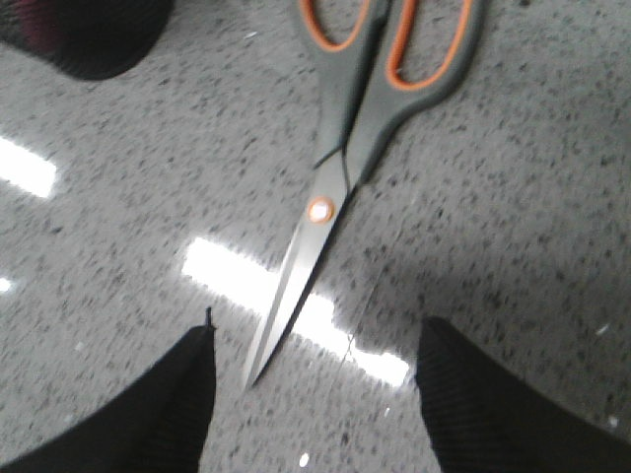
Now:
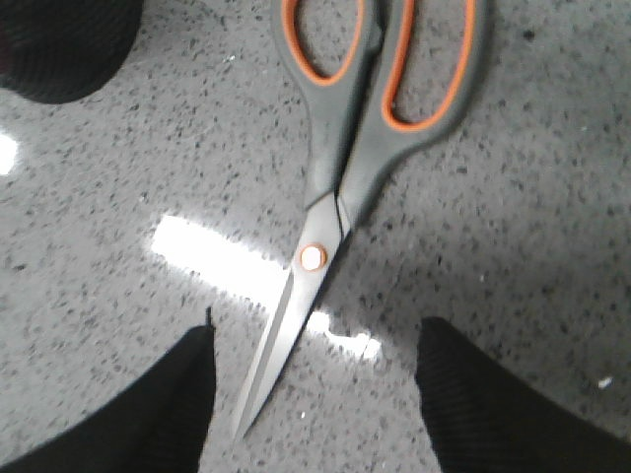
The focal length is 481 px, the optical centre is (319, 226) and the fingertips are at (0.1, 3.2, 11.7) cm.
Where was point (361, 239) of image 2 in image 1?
[366, 196]
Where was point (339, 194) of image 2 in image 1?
[347, 152]
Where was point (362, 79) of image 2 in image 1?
[370, 46]
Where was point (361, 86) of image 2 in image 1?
[369, 53]
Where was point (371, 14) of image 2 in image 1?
out of view
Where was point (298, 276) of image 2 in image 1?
[306, 230]
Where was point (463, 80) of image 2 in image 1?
[464, 38]
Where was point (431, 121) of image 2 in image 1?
[433, 79]
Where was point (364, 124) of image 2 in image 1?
[370, 87]
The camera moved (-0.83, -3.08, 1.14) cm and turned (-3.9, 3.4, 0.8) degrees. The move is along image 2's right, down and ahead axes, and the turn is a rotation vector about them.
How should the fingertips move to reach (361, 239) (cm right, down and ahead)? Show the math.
Same point in image 1: (366, 196)
Lens distortion: small
With the camera's turn undone = (366, 196) rotated by (3.9, -3.4, -0.8) degrees = (337, 163)
Parallax in y = 163 - 239 = -76 px
Pixels from centre = 163 - 226 = -63 px
Depth = (focal length × move down - pixels from centre × move ahead) / parallax = (481 × (-3.08) - (-63) × 1.14) / (-76) = (-1481.48 - (-71.82)) / (-76) = -1409.66 / (-76) = 18.5 cm
Right of the camera = (x - centre x) × depth / focal length = (361 - 319) × 18.5 / 481 = 1.6 cm
Down from the camera = (y - centre y) × depth / focal length = (239 - 226) × 18.5 / 481 = 0.5 cm
From the fingertips = (right, down, depth) - fingertips = (1.6, 0.5, 18.5) - (0.1, 3.2, 11.7) = (1.5, -2.7, 6.8) cm
Between the fingers? no
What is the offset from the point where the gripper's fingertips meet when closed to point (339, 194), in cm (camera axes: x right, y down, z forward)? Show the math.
Same point in image 1: (347, 152)
Lens distortion: small
With the camera's turn undone = (347, 152) rotated by (3.9, -3.4, -0.8) degrees = (317, 118)
Parallax in y = 118 - 194 = -76 px
Pixels from centre = 118 - 226 = -108 px
Depth = (focal length × move down - pixels from centre × move ahead) / parallax = (481 × (-3.08) - (-108) × 1.14) / (-76) = (-1481.48 - (-123.12)) / (-76) = -1358.36 / (-76) = 17.9 cm
Right of the camera = (x - centre x) × depth / focal length = (339 - 319) × 17.9 / 481 = 0.7 cm
Down from the camera = (y - centre y) × depth / focal length = (194 - 226) × 17.9 / 481 = -1.2 cm
From the fingertips = (right, down, depth) - fingertips = (0.7, -1.2, 17.9) - (0.1, 3.2, 11.7) = (0.6, -4.4, 6.2) cm
Between the fingers? no
